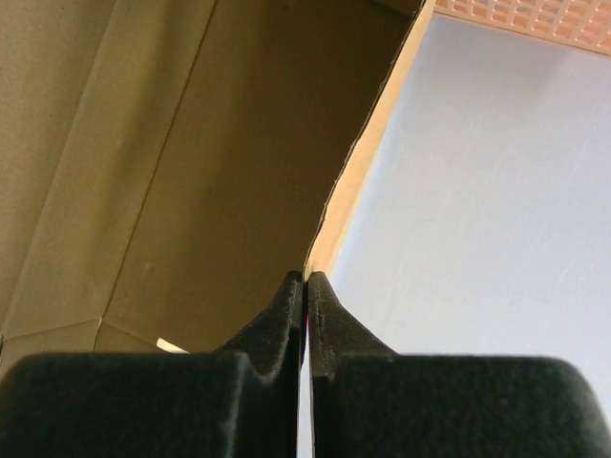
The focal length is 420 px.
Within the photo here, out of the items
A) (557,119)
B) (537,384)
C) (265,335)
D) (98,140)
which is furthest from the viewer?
(557,119)

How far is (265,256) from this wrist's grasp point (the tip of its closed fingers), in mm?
57

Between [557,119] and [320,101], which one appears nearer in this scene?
[320,101]

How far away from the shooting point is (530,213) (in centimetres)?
53.6

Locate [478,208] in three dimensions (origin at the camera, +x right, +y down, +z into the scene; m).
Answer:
(0.236, -0.028, 0.561)

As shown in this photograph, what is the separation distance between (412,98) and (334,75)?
16.19 inches

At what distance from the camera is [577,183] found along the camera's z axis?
1.674 feet

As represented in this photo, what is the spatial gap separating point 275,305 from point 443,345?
56.9 centimetres

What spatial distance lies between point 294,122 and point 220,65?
0.046 metres

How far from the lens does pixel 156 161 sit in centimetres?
20.8

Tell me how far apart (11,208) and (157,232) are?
71 mm

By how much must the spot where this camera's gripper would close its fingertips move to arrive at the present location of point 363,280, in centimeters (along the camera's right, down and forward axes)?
(9.0, 6.2, 49.4)

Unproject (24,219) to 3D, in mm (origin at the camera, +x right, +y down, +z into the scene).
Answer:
(-104, -3, 153)

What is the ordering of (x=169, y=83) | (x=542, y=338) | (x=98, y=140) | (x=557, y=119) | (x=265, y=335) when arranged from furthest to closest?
(x=542, y=338) → (x=557, y=119) → (x=169, y=83) → (x=98, y=140) → (x=265, y=335)

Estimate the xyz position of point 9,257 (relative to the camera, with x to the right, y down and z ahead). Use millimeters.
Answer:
(-110, 10, 153)

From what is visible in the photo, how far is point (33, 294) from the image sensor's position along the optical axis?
17.1cm

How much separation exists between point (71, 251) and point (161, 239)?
4.2 centimetres

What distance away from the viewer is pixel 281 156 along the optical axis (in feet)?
0.663

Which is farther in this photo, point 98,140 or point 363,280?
point 363,280

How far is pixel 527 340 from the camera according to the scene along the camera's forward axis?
0.563 m

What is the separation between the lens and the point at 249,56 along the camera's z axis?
200 millimetres

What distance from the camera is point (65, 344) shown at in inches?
7.76

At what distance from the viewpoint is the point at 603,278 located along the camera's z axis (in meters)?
0.514

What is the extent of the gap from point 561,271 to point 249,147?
49.7 centimetres

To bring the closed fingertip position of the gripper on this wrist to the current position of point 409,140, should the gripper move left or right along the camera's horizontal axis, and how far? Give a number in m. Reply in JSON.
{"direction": "right", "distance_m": 0.146}

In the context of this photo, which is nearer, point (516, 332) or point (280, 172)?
point (280, 172)

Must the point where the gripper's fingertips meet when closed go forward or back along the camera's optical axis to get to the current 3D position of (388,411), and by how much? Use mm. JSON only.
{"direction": "back", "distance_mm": 118}
